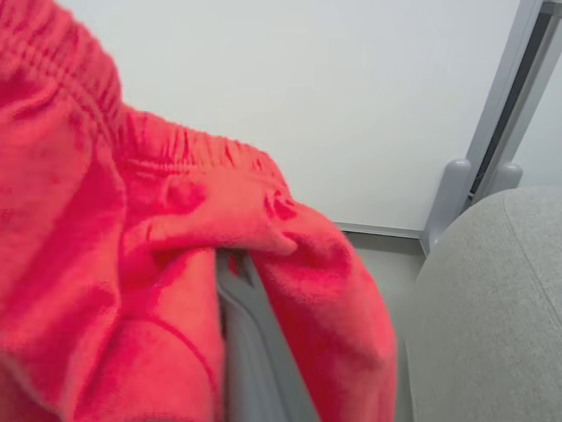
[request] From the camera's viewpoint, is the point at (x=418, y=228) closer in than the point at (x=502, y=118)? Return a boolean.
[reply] False
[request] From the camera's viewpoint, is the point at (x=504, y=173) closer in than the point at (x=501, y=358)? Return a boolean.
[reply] False
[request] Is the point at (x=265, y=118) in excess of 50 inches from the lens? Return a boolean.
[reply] False
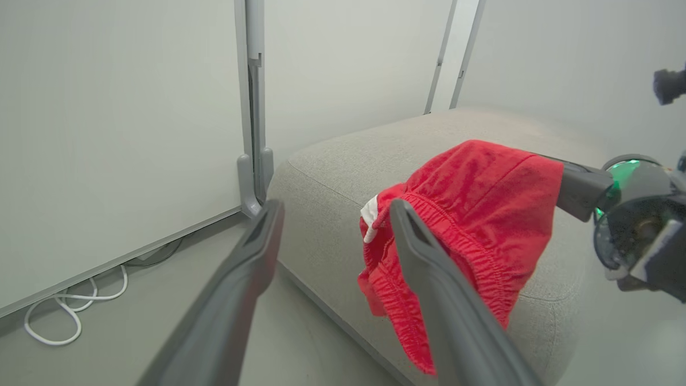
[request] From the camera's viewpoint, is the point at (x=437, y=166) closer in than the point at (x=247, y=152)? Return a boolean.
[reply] True
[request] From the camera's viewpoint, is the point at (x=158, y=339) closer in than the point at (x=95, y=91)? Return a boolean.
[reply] False
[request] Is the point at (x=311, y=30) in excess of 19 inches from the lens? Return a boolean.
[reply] True
